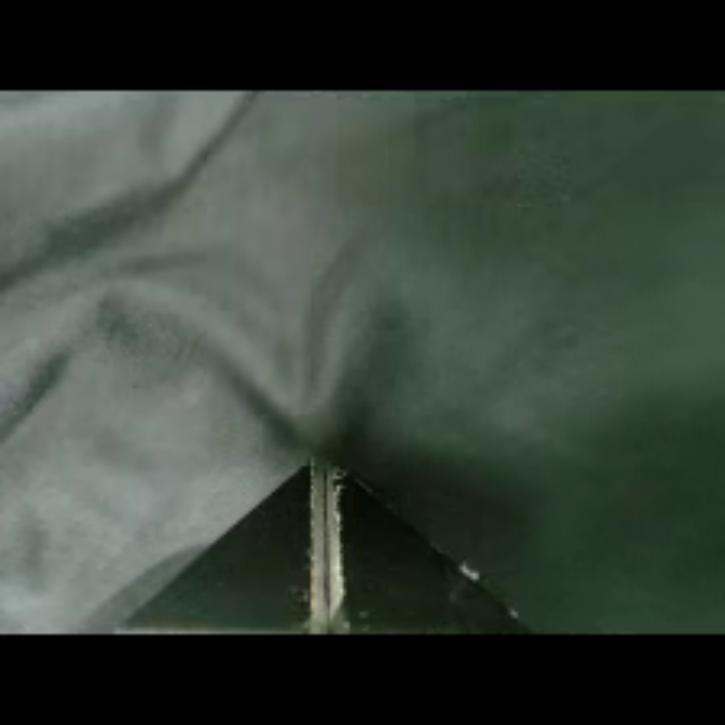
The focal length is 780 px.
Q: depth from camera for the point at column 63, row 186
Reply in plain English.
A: The point at column 63, row 186 lies at roughly 16.6 centimeters from the camera.
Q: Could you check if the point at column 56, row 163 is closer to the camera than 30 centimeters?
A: Yes
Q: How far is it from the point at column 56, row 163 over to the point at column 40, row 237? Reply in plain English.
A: Between the point at column 56, row 163 and the point at column 40, row 237, the distance is 1.7 centimeters.
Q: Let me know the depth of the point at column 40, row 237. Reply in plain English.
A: From where the picture was taken, the point at column 40, row 237 is about 17.2 centimeters away.
